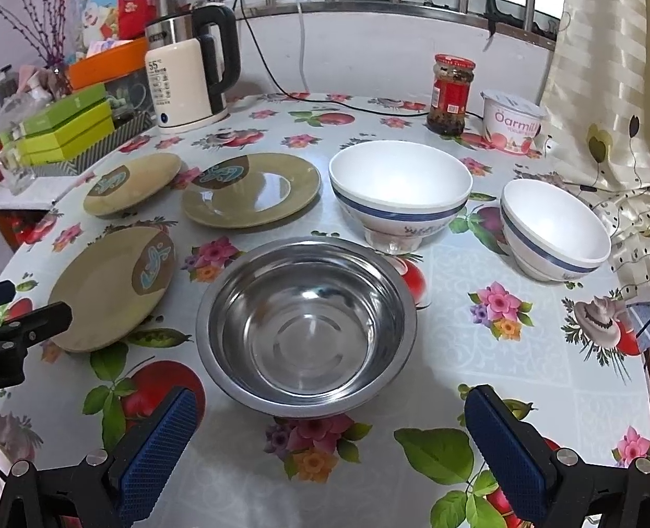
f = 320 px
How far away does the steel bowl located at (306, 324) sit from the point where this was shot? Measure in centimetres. 22.1
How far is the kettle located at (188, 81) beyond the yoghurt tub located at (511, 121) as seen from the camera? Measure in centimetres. 6.2
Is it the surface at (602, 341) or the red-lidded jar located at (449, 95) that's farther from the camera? red-lidded jar located at (449, 95)
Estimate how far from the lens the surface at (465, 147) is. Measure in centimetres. 45.0
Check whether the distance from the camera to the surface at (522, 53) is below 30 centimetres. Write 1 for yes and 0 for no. 0
